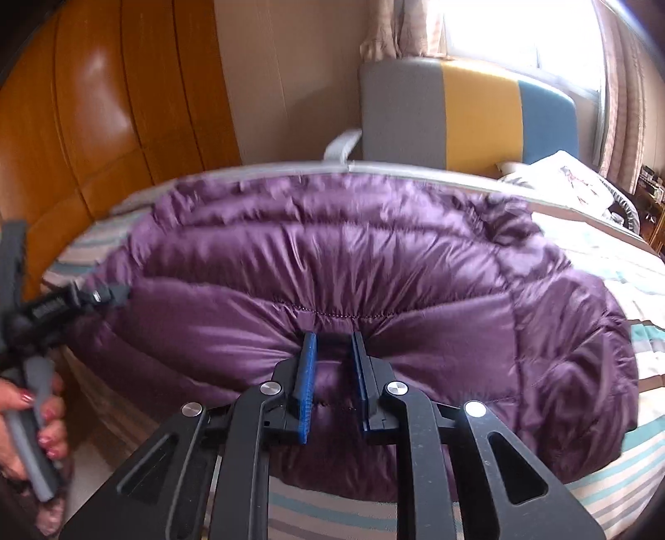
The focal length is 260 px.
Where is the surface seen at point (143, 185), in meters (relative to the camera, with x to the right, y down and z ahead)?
(-0.932, -0.442, 0.947)

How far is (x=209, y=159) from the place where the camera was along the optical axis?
4.488 feet

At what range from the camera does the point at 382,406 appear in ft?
0.238

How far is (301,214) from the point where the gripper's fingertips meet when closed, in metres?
0.092

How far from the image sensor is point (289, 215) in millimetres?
170

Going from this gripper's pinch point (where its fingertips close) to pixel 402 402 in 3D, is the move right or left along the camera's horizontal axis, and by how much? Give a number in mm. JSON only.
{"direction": "right", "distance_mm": 20}

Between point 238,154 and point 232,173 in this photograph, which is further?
point 238,154

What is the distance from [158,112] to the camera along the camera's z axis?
0.880m

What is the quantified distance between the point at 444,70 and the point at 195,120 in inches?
53.27

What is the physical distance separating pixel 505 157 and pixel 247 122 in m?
1.576

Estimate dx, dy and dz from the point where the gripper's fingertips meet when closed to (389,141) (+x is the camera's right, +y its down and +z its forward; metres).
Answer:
(0.244, -0.628, 0.883)

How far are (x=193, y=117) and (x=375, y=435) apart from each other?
1.673 meters

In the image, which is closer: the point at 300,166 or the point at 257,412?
the point at 257,412

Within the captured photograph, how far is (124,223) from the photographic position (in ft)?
1.507

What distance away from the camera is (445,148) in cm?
95.1

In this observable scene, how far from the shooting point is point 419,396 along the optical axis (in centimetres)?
7.2

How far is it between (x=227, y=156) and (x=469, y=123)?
1490 mm

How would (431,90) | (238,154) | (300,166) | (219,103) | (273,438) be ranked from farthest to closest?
(238,154), (219,103), (431,90), (300,166), (273,438)

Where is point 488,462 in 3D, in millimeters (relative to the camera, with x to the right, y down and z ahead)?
(38, 46, 42)

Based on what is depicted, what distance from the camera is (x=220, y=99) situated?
1.285 meters

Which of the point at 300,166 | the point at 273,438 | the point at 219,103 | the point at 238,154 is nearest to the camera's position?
the point at 273,438

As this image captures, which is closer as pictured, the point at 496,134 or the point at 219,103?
the point at 496,134

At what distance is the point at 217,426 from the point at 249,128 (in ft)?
6.102

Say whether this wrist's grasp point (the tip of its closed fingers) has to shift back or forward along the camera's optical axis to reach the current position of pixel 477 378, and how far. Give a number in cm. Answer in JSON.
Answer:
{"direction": "back", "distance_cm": 3.6}

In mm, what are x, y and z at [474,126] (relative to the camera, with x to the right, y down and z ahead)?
(616, -649, 860)

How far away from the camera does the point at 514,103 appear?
0.736 meters

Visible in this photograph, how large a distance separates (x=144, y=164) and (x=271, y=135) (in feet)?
2.818
